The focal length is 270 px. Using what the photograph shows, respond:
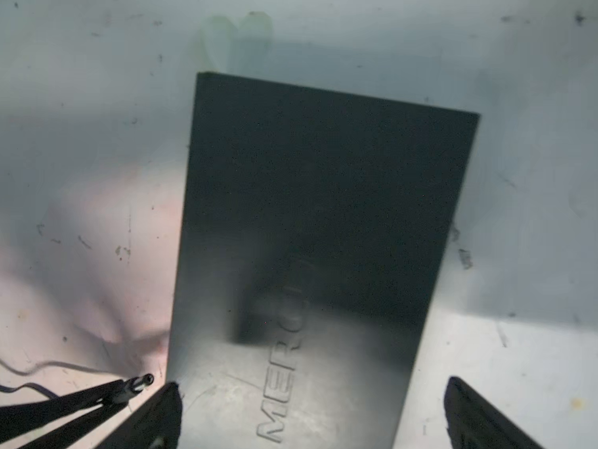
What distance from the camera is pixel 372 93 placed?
118 mm

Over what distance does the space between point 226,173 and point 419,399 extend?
0.130 metres

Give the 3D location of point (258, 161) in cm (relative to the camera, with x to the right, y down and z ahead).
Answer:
(-1.5, -2.2, 10.7)

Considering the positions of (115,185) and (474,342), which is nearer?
(474,342)

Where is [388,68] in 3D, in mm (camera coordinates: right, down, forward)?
(38, -61, 116)

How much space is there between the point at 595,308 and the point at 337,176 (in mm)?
118

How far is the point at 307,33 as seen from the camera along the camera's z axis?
0.122 meters

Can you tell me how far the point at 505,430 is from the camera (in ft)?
0.211

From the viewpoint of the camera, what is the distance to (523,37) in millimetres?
104

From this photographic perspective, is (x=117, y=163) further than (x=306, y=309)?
Yes

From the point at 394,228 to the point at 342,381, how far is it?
0.061 meters

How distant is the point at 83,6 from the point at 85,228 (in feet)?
0.345

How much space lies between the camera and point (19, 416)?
0.310 ft

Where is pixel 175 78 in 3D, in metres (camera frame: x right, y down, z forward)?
(-0.060, -0.066, 0.137)

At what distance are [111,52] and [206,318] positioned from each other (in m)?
0.133

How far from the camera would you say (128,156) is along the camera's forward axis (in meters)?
0.146

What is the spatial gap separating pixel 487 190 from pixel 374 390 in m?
0.090

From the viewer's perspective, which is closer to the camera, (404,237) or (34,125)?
(404,237)

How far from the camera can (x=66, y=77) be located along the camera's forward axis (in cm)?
15.0

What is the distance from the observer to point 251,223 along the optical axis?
10.9cm

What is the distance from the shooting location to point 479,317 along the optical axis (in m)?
0.113
